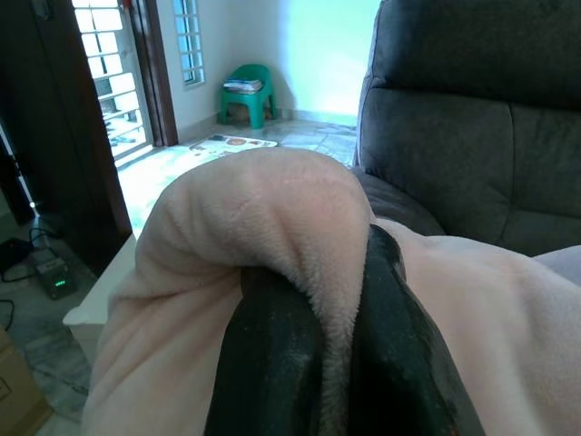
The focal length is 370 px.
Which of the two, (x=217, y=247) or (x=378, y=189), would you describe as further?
(x=378, y=189)

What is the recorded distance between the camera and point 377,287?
0.062 meters

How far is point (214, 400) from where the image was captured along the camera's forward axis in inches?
2.17

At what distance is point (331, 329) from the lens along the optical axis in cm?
5.9

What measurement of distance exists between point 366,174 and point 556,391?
2.399 ft

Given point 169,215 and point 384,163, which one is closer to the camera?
point 169,215

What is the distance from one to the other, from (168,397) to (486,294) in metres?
0.092

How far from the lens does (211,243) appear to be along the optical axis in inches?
3.08

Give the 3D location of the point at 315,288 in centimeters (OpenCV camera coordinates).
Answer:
(0.4, 1.2, 6.1)

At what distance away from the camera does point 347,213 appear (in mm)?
66

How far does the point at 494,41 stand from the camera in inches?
25.33

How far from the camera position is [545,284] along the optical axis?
0.339ft

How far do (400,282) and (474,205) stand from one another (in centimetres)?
71.6

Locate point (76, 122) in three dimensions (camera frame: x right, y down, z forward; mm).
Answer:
(-510, -217, 874)

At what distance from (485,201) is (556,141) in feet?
0.518

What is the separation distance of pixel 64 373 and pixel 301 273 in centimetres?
121.9

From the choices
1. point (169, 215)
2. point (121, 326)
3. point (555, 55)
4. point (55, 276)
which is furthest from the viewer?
point (55, 276)

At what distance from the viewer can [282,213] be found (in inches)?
2.57

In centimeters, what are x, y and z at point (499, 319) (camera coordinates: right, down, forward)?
(5.4, 2.8, 9.5)

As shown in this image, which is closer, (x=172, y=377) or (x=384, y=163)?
(x=172, y=377)

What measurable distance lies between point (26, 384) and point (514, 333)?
106.9cm

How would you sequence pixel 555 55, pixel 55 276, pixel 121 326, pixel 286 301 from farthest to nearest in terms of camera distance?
pixel 55 276 > pixel 555 55 > pixel 121 326 > pixel 286 301

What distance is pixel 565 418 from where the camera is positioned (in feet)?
0.256
